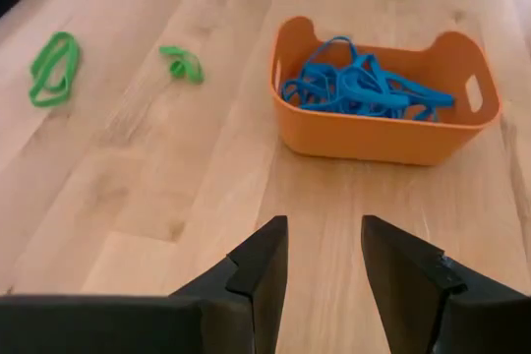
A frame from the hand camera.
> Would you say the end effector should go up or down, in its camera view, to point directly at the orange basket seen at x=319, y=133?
up
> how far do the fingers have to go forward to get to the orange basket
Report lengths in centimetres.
11.7cm
